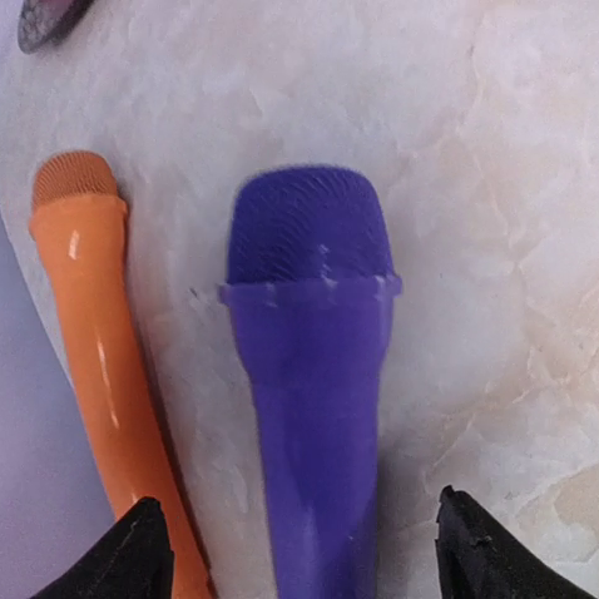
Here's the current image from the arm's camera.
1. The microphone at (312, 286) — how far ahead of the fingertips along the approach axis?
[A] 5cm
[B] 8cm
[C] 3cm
C
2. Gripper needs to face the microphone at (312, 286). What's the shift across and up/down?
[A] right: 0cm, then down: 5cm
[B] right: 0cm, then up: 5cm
B
